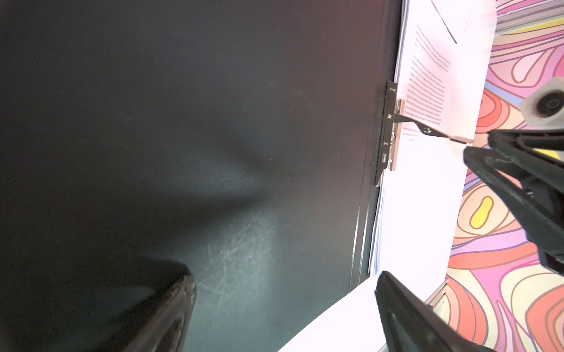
Along the gripper's pointing direction, how far is the fingertip plane from the metal spine clip seen at column 389, row 128, in millimetres? Number only. -> 139
lateral delta fingertips to the metal spine clip seen at column 389, row 128
(in millimetres) Number only. Count right as positive. -> 111
